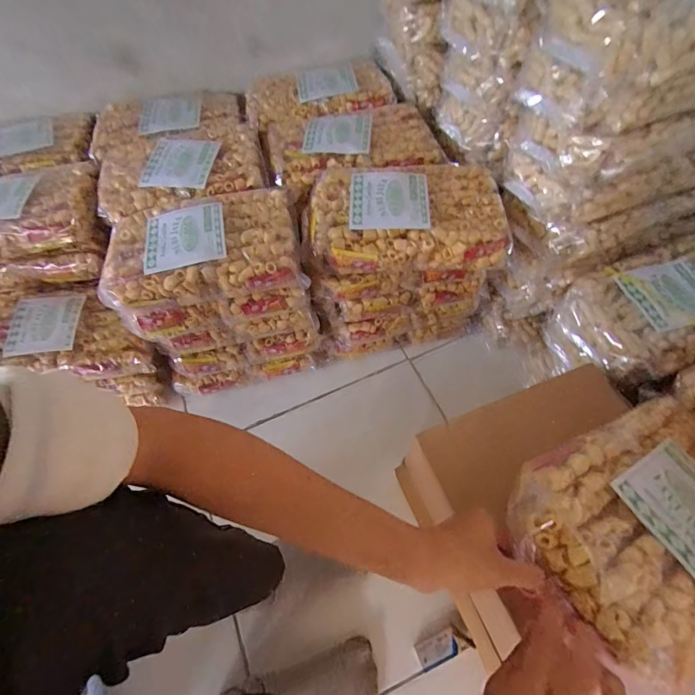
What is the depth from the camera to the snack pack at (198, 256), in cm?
52.4
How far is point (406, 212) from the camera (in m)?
0.505
